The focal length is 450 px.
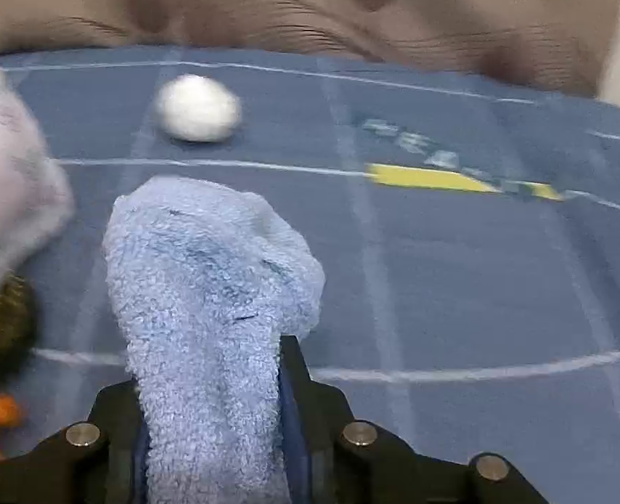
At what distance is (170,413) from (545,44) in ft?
1.565

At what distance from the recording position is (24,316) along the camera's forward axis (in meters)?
0.139

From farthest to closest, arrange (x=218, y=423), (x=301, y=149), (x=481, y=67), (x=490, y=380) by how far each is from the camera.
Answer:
1. (x=481, y=67)
2. (x=301, y=149)
3. (x=490, y=380)
4. (x=218, y=423)

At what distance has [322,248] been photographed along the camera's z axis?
21.6 centimetres

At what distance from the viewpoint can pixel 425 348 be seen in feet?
0.622

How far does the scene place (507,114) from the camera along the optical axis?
372mm

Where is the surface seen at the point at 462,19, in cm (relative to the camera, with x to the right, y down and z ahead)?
(15.2, -21.1, 36.4)

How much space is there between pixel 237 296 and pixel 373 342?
0.096 m

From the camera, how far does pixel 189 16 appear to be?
0.324 m

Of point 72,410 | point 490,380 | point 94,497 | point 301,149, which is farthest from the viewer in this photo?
point 301,149

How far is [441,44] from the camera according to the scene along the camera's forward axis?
38.7 centimetres

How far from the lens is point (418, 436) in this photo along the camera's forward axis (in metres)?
0.161

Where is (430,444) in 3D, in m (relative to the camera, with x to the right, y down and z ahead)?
(0.049, 0.073, 0.159)

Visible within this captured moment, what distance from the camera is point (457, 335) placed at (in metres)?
0.198

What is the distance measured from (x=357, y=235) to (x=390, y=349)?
0.214ft

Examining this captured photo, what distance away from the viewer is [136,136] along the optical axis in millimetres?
245

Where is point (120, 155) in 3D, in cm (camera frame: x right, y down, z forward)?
(-10.5, -5.5, 23.2)

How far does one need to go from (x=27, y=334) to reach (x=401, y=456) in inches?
5.75

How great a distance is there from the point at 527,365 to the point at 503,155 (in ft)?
0.606

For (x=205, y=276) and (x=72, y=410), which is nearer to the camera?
(x=205, y=276)

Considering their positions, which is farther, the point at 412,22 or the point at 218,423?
the point at 412,22

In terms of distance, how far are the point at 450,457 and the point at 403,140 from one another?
0.688ft
